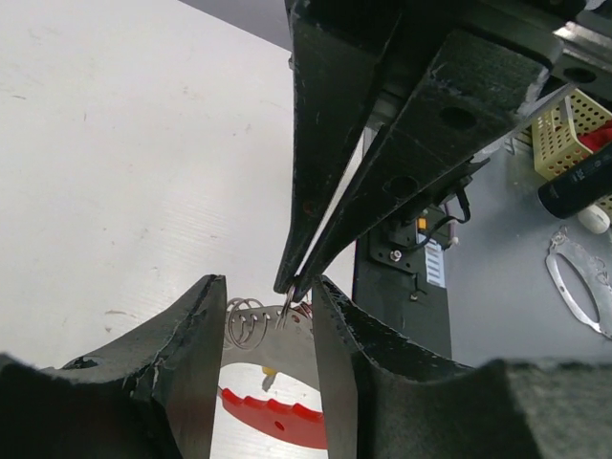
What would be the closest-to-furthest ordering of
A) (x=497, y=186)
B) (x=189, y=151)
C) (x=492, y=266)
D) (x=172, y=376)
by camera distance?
(x=172, y=376)
(x=189, y=151)
(x=492, y=266)
(x=497, y=186)

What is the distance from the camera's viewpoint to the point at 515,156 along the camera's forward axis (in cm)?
80.0

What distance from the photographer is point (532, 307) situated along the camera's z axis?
0.607m

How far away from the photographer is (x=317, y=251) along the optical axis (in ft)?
0.502

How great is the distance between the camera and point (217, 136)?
51.6cm

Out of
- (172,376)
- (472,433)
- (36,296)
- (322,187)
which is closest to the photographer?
(472,433)

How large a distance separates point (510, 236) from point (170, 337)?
2.214 ft

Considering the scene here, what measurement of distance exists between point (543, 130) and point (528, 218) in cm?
21.4

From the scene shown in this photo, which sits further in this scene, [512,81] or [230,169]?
[230,169]

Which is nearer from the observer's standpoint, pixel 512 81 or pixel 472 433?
pixel 472 433

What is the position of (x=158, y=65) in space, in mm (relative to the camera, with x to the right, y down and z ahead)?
(-196, -217, 534)

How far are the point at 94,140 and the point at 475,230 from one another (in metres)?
0.533

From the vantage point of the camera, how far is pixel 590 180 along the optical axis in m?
0.693

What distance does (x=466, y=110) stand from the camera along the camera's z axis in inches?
3.59

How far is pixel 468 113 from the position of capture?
0.092 metres

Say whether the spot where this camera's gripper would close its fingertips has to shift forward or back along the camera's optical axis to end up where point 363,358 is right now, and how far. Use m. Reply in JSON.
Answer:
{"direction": "back", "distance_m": 0.073}

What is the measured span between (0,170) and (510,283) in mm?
644

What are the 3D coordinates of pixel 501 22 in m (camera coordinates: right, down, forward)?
(0.038, -0.040, 0.083)

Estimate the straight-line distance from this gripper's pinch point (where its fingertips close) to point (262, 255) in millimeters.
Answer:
310

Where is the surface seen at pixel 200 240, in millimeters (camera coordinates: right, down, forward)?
(-113, 12, 433)

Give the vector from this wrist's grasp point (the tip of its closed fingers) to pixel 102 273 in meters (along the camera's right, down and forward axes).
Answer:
(-0.176, 0.022, 0.224)

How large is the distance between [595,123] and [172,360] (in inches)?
40.49

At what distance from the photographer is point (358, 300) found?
1.577 feet

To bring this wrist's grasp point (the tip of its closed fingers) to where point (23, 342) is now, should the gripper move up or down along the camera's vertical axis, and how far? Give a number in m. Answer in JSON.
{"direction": "down", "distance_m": 0.073}

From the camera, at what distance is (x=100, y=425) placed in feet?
0.158

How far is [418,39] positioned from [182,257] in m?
0.363

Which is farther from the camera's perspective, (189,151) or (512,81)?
(189,151)
